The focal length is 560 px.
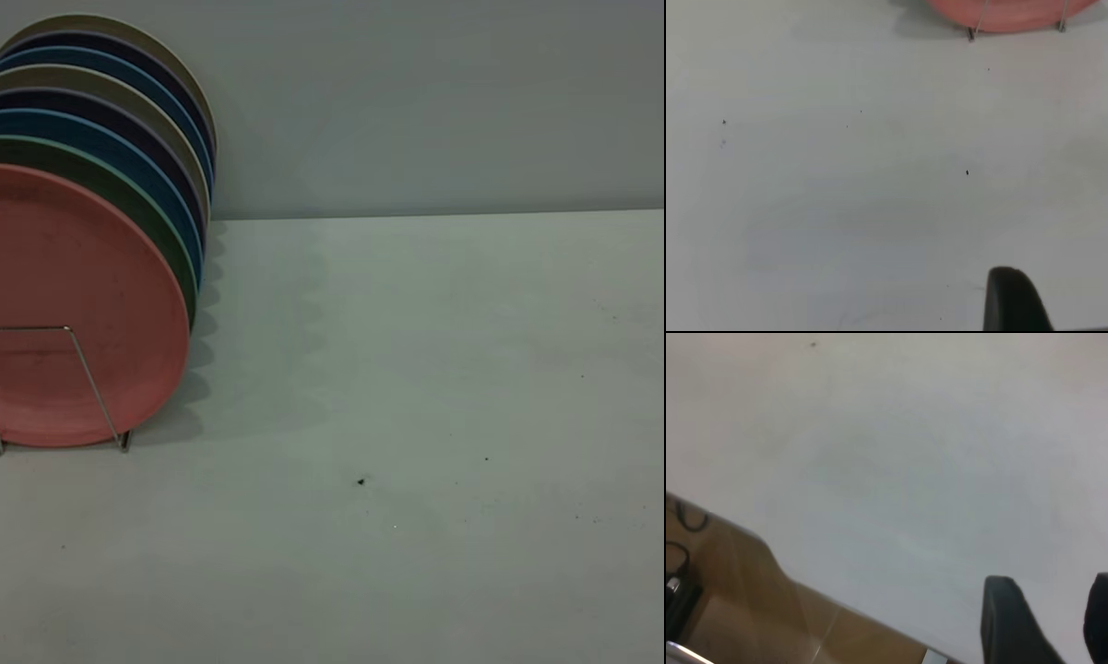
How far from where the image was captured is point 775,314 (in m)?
0.356

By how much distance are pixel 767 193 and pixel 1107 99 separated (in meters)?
0.253

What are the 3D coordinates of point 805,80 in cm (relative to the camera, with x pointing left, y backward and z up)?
(6.5, -44.7, 6.8)

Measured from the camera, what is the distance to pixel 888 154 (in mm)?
409

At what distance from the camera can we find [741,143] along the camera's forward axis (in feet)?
1.392

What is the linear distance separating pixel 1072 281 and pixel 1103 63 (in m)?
0.172

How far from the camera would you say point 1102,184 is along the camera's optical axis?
38.1 cm

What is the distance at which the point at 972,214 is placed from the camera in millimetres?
379

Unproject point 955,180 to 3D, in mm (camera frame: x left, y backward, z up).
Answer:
(-47, -393, -11)

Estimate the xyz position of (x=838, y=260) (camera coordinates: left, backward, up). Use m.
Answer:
(0.032, -0.370, -0.063)

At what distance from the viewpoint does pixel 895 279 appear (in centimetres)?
36.0

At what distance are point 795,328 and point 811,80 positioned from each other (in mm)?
194

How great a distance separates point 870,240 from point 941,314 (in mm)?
68

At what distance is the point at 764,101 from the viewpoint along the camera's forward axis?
442mm

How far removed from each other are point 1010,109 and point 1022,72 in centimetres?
3.4

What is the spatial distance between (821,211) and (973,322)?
0.126 m

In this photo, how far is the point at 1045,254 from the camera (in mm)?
363

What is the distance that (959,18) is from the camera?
1.442 ft
